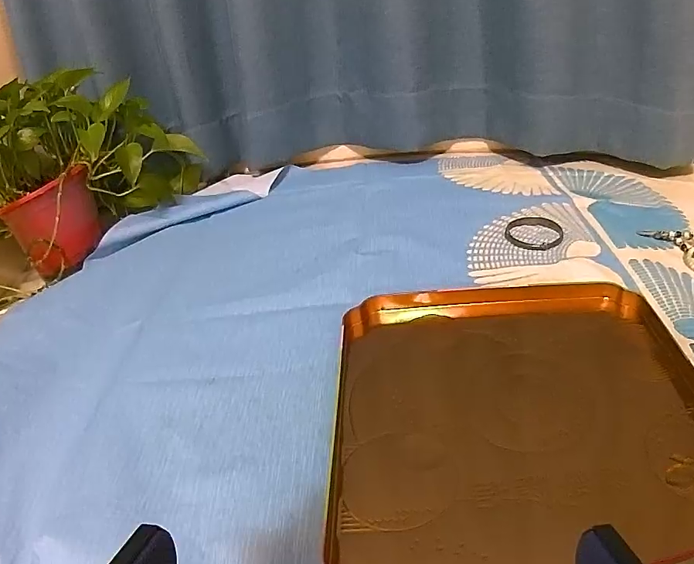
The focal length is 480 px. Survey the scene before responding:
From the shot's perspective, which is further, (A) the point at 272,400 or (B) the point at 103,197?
(B) the point at 103,197

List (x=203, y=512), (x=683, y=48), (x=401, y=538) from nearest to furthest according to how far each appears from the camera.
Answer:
1. (x=401, y=538)
2. (x=203, y=512)
3. (x=683, y=48)

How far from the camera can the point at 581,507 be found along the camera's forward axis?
22.0 centimetres

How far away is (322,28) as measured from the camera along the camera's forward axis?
2.184 ft

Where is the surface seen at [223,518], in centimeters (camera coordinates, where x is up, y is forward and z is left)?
(-13.6, 25.0, 7.6)

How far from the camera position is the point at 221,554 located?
0.754 feet

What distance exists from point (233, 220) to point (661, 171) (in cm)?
67.3

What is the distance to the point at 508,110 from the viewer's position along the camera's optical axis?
0.666 m

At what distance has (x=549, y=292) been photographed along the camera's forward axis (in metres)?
0.382

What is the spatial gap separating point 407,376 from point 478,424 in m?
0.067

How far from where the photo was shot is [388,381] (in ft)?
1.097

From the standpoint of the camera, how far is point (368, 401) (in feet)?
1.049

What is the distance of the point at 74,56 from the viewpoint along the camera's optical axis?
640 mm

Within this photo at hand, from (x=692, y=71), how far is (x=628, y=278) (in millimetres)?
414

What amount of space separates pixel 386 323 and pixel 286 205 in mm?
317

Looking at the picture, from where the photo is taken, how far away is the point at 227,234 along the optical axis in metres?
0.600

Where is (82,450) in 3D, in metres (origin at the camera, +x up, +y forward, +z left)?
(-0.119, 0.312, 0.209)

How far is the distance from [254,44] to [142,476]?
23.32 inches

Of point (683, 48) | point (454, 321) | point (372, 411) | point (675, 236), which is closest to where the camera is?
point (372, 411)

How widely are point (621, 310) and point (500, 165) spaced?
38.8 cm

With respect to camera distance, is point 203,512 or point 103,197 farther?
point 103,197

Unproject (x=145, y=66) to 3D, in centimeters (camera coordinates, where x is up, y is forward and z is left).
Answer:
(35.8, 65.8, 31.5)
